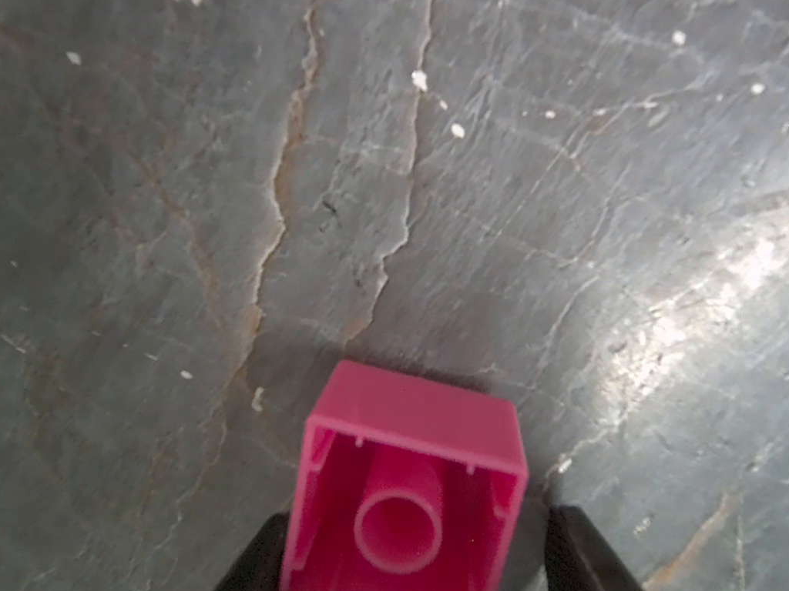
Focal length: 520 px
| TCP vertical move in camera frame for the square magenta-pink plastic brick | Up |
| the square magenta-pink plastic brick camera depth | 0.08 m |
